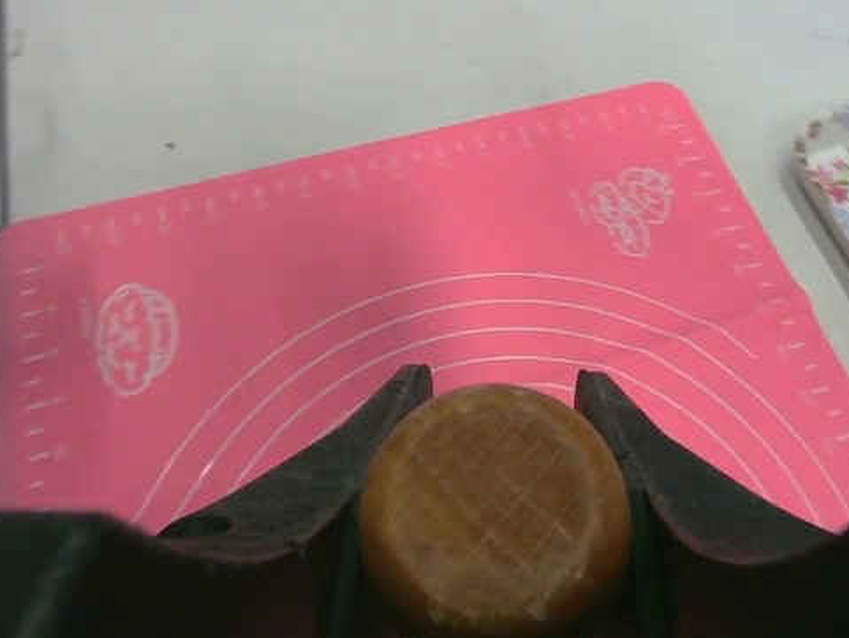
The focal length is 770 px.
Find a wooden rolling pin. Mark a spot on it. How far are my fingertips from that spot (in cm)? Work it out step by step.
Where the fingertips would meet: pixel (501, 389), depth ≈ 14.9 cm
Wooden rolling pin: pixel (494, 517), depth ≈ 8.0 cm
Forward = object depth − fingertip depth = 8.0 − 14.9 = -6.9 cm
Right of the fingertips ≈ 0.1 cm
Down from the fingertips ≈ 0.5 cm
Distance = √(forward² + right² + down²) = √((-6.9)² + 0.1² + 0.5²) = 6.9 cm
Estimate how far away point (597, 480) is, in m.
0.083
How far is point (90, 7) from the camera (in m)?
0.366
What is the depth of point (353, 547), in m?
0.081
